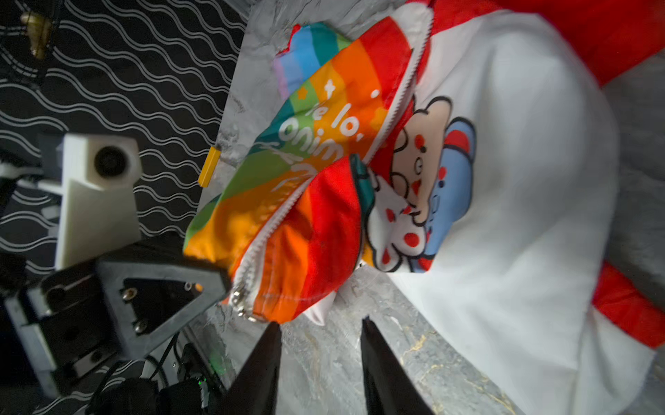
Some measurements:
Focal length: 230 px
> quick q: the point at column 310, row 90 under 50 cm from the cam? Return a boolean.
True
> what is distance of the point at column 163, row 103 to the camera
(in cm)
53.5 cm
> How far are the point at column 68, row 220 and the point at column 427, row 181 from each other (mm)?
249 mm
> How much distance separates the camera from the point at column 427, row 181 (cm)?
19.2 cm
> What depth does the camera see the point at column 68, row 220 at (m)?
0.143 m
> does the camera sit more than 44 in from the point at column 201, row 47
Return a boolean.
False
